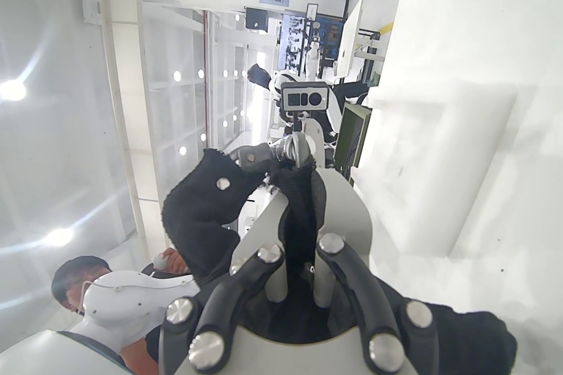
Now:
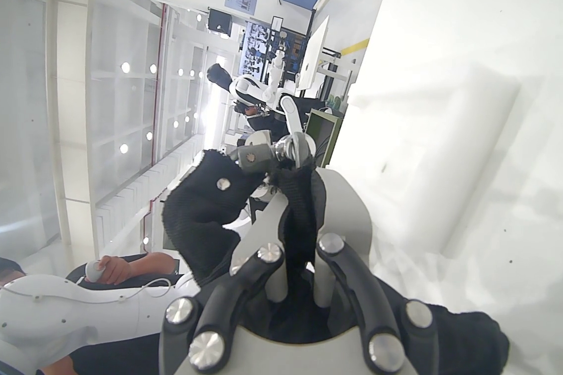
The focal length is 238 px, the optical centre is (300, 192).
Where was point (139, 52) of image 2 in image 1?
[187, 60]
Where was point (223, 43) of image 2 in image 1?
[261, 39]
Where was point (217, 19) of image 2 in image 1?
[254, 17]
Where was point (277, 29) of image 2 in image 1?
[312, 17]
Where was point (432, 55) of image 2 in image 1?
[445, 55]
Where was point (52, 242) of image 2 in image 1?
[130, 237]
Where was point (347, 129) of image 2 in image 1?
[372, 129]
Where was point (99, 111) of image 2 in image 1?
[159, 119]
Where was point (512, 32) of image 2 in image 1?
[513, 35]
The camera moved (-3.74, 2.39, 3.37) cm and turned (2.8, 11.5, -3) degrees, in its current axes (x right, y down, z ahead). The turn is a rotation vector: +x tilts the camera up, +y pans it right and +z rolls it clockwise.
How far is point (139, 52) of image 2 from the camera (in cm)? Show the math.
Same point in image 1: (187, 60)
Lens distortion: too large to triangulate
Depth by eye ≈ 472.2 cm
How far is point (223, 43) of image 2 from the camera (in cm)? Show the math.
Same point in image 1: (261, 39)
Lens distortion: small
Without the rotation = (261, 39) rotated by (-2.8, -11.5, 3) degrees = (220, 45)
Shift in x = 220 - 223 = -3 px, too small to triangulate
Depth by eye ≈ 533.1 cm
